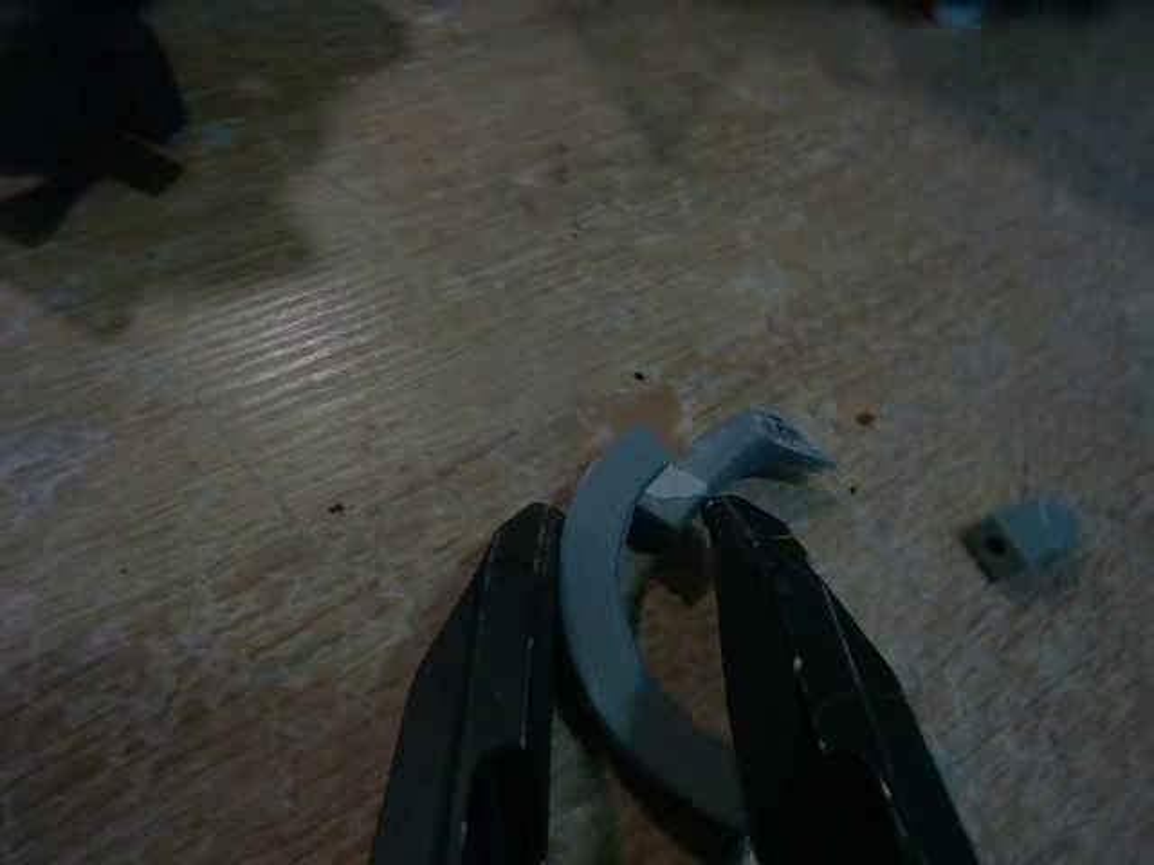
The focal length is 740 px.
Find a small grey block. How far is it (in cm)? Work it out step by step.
Pixel: (1026, 537)
Edges: (976, 561), (1073, 513)
Size in the image = sqrt((1073 - 976)^2 + (561 - 513)^2) = 108 px
True size ≈ 1.8 cm
Distance from the camera = focal length * true size / size in the image = 740 * 1.8 / 108 = 12.3 cm
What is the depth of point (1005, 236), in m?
0.17
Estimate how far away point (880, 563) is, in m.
0.12
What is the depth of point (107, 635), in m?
0.10
